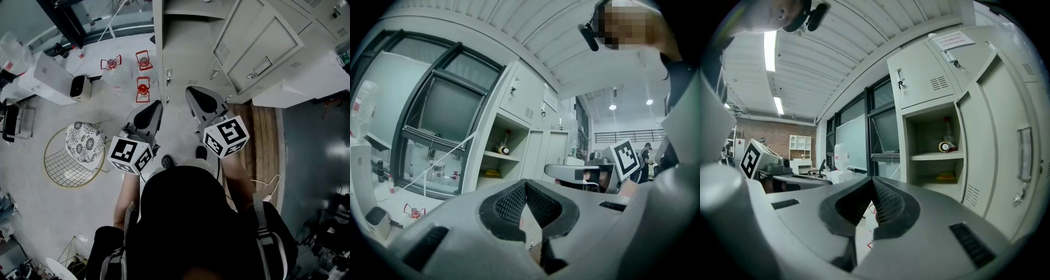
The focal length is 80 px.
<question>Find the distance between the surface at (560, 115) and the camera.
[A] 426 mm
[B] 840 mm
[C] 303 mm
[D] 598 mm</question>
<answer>B</answer>
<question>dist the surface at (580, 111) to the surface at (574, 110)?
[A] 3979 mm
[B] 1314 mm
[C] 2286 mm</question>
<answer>C</answer>
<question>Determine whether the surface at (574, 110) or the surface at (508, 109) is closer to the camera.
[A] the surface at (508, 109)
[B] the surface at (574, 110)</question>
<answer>A</answer>
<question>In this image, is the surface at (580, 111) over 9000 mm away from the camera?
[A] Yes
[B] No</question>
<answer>B</answer>
